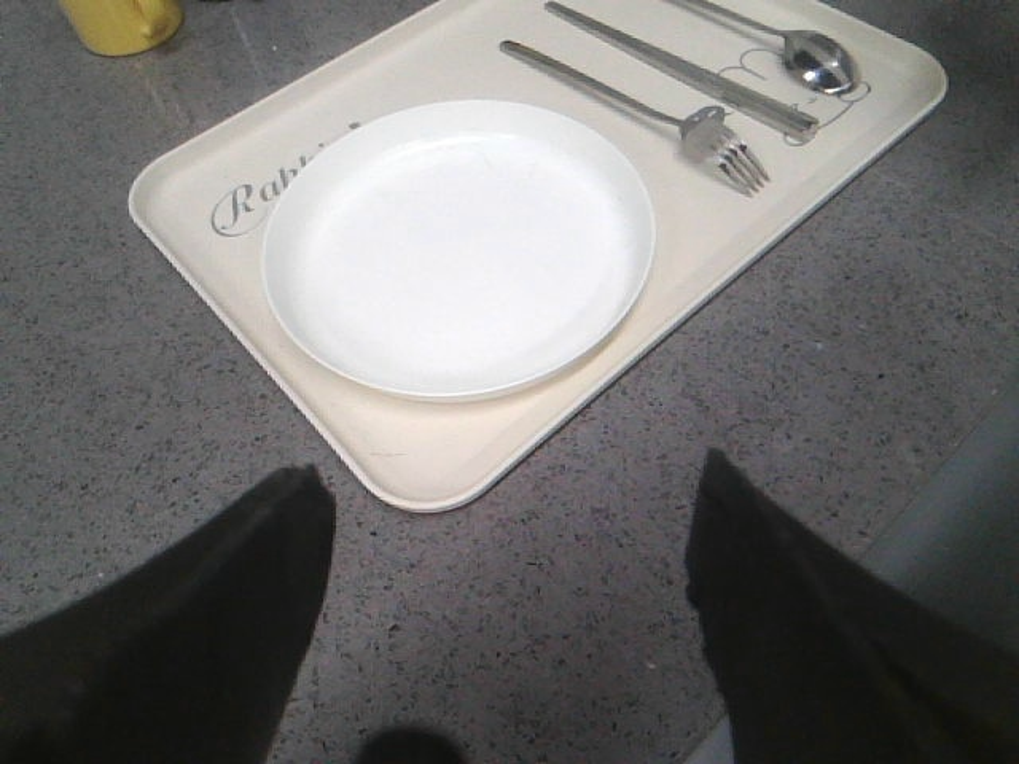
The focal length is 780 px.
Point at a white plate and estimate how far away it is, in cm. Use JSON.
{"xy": [462, 245], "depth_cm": 38.1}
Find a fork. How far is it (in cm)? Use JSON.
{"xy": [709, 142], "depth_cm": 39.9}
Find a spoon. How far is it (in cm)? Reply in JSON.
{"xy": [825, 67], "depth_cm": 43.3}
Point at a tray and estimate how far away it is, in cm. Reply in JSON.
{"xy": [425, 457], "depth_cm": 32.1}
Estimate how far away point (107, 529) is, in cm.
31.6
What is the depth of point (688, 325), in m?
0.351
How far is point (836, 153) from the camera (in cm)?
40.4
